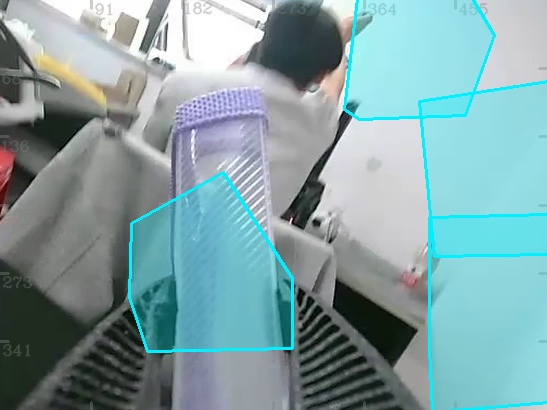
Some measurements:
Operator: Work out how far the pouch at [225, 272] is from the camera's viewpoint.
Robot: 0.13 m.
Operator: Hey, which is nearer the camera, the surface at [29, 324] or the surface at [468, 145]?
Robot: The surface at [29, 324].
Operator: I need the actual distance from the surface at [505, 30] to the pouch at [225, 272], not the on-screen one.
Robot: 2.18 m.
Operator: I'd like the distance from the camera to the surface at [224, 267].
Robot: 0.13 m.
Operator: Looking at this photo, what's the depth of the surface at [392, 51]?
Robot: 2.10 m.
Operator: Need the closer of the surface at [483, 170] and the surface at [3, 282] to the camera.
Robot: The surface at [3, 282].
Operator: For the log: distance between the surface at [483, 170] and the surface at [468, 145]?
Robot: 0.12 m.
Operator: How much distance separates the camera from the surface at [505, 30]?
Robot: 1.97 m.
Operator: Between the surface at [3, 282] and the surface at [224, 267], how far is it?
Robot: 0.68 m.
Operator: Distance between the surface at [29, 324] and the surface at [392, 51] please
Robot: 1.86 m.
